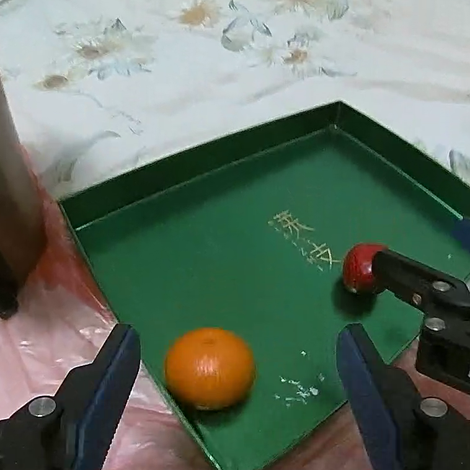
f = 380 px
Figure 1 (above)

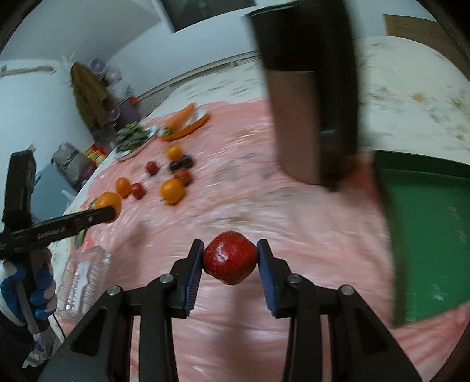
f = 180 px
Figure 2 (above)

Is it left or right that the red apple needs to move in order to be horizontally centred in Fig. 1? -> left
